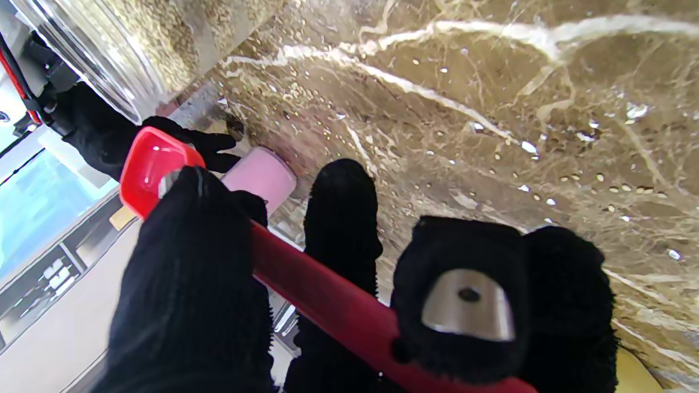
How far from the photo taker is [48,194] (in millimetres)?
2645

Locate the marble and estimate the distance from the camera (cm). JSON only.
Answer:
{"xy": [576, 177], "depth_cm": 17.0}

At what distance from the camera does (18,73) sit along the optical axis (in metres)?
0.273

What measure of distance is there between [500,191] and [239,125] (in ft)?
0.798

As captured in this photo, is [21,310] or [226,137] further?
[21,310]

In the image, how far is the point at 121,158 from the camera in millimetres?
317

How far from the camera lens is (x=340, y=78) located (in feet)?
0.718

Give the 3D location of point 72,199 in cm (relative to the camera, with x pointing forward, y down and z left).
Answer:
(259.9, 1.5, 186.7)

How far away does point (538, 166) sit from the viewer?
0.178 meters

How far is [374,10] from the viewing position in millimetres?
171

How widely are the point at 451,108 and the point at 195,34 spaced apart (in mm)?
109

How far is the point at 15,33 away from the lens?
10.87 inches

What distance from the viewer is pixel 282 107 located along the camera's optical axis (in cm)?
28.4

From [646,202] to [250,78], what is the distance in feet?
0.759

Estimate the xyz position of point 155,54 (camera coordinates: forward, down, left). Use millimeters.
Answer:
(152, -53, 73)

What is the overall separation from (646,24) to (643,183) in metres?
0.060

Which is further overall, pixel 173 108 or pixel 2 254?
pixel 2 254

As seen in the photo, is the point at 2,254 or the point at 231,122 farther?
the point at 2,254
